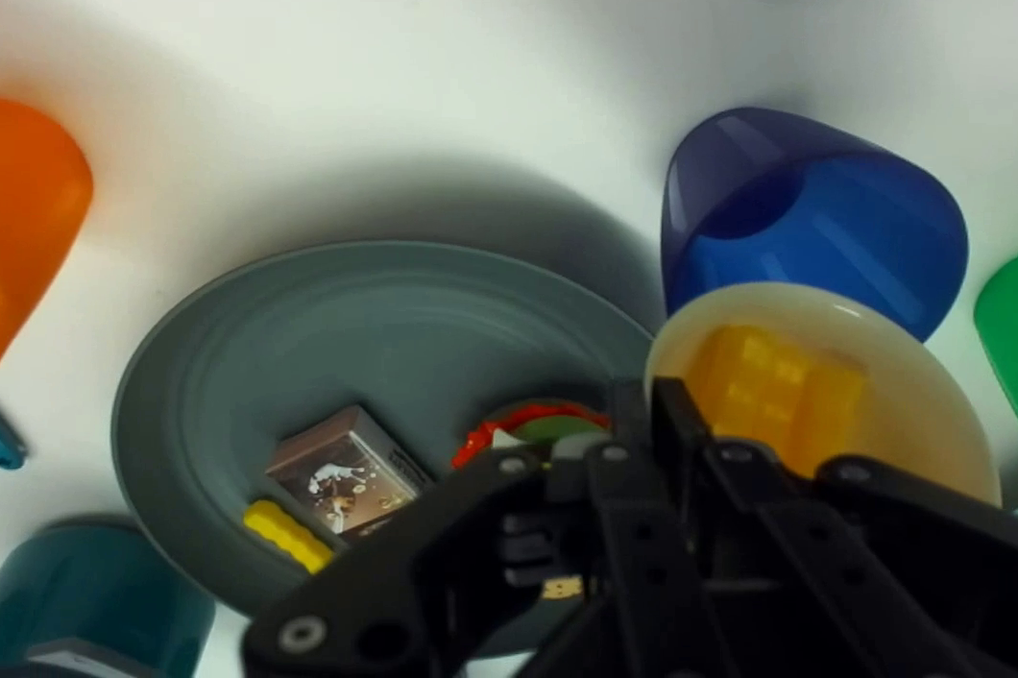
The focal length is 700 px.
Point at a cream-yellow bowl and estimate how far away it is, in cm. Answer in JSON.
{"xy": [933, 423], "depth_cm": 17.2}
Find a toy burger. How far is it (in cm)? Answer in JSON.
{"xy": [530, 423], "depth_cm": 28.5}
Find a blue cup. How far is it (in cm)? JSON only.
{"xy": [823, 213], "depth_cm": 23.7}
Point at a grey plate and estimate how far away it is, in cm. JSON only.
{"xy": [352, 313], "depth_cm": 28.1}
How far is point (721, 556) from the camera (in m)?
0.119
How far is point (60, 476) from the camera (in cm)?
34.8
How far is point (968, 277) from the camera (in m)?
0.279
